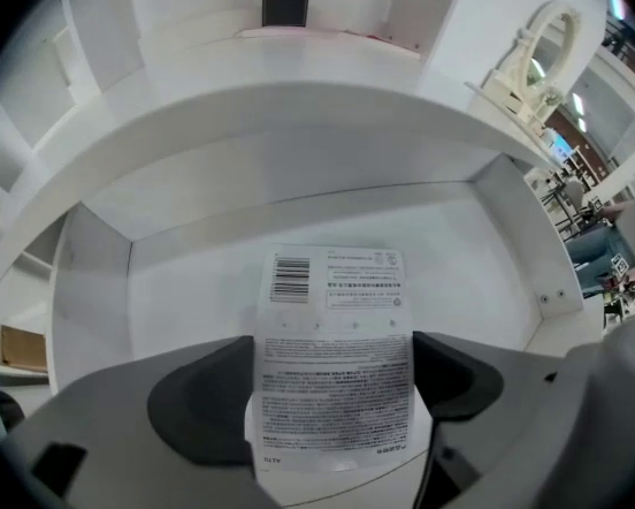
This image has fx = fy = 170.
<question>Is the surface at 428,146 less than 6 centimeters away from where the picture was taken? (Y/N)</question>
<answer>N</answer>
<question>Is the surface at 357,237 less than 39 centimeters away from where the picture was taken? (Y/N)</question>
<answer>Y</answer>
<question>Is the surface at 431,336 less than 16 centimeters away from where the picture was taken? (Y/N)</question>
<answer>Y</answer>
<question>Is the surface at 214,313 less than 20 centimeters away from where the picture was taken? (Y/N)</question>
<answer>Y</answer>
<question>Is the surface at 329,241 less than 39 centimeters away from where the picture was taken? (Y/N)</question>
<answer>Y</answer>
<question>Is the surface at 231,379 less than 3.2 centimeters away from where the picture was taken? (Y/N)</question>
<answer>N</answer>
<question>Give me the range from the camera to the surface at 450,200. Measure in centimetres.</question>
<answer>20.7 centimeters</answer>
